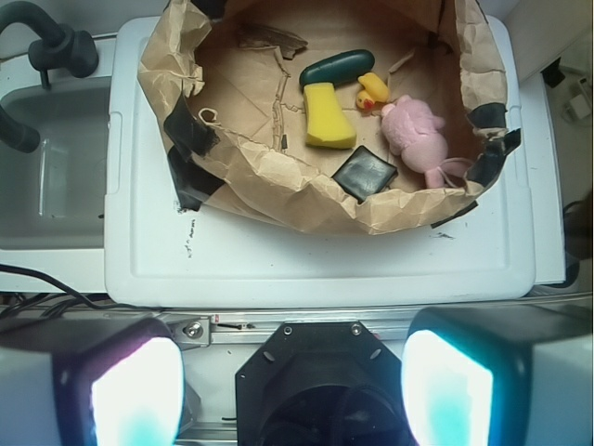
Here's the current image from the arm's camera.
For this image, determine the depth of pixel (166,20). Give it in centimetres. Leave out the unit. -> 20.3
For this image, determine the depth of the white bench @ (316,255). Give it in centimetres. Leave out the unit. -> 27.4
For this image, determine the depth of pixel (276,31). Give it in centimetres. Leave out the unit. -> 29.3
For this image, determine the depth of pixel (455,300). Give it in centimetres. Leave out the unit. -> 26.8
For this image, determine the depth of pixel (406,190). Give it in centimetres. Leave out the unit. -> 28.0
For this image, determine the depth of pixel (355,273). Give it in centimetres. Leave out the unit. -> 27.2
